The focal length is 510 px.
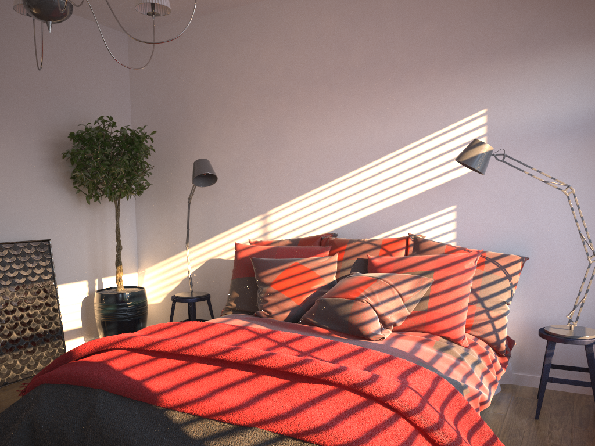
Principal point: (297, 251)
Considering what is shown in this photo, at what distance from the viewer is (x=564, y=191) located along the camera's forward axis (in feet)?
9.50

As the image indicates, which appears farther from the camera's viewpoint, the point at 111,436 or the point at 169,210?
the point at 169,210

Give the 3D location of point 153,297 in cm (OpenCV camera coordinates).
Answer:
(-141, 46, 505)

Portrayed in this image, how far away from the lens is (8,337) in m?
3.71

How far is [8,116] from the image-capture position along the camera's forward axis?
3927mm

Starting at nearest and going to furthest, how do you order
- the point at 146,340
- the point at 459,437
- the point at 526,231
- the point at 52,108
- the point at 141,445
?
1. the point at 459,437
2. the point at 141,445
3. the point at 146,340
4. the point at 526,231
5. the point at 52,108

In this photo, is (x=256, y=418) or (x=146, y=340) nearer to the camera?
(x=256, y=418)

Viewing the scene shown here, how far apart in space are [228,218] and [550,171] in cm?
256

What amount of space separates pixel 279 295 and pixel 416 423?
65.3 inches

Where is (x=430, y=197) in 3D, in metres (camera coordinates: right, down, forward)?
(0.95, -0.39, 3.68)

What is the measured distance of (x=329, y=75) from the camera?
13.0 feet

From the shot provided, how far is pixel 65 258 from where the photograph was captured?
439cm

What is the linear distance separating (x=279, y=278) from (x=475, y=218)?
1.41m

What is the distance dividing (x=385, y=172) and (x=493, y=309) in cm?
130

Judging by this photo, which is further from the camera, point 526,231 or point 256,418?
point 526,231

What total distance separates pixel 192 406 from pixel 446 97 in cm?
272

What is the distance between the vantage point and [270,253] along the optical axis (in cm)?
372

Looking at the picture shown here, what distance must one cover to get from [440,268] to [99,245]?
3.12 meters

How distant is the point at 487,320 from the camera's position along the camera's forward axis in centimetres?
306

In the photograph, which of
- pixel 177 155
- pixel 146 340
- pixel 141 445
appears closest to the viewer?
pixel 141 445

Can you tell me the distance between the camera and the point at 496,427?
2.84m

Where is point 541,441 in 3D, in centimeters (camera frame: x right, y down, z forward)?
(126, 98, 266)

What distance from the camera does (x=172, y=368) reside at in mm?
2266
